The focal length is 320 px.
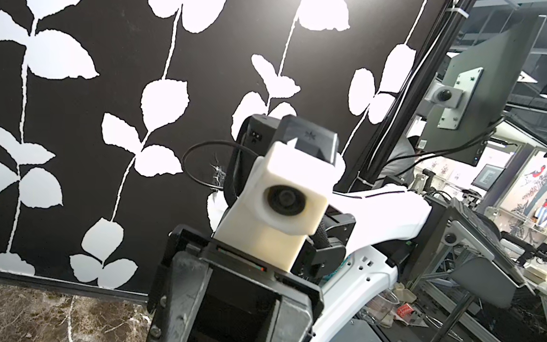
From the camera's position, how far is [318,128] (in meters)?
0.152

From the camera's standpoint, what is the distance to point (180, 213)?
65.6 cm

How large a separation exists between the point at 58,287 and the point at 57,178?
197 millimetres

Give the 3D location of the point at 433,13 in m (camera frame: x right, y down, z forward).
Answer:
(0.306, -0.284, 0.723)

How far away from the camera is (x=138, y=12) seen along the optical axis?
519 mm

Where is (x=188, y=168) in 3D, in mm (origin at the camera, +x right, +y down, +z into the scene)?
(-174, -3, 632)

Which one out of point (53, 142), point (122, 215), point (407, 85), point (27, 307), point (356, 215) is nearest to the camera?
point (356, 215)

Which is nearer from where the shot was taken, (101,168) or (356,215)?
(356,215)

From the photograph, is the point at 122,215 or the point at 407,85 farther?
the point at 407,85

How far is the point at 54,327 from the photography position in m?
0.446

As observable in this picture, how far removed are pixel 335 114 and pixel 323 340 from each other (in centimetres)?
43.8

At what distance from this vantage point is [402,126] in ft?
2.518

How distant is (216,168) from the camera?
65.4 cm

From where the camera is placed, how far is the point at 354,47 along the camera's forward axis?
684mm

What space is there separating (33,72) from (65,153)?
13.1 cm

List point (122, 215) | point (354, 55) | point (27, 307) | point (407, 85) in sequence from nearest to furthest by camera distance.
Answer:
point (27, 307) → point (122, 215) → point (354, 55) → point (407, 85)

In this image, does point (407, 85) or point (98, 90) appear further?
point (407, 85)

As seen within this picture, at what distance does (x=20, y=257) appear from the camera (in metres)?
0.552

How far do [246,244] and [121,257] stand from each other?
0.560 metres

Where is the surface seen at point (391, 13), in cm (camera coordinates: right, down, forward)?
(21.6, -27.8, 68.9)

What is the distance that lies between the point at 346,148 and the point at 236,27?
0.341 metres

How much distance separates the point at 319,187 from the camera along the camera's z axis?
133 millimetres

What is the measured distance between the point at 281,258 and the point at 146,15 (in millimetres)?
492
